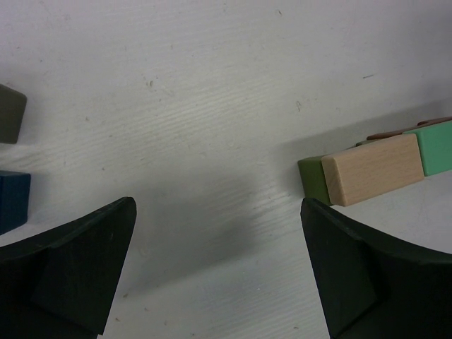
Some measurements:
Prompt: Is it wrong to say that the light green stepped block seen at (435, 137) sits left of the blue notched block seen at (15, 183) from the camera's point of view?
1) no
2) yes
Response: 2)

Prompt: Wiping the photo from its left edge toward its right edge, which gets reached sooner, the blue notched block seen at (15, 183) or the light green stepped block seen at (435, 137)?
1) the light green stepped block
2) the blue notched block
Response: 2)

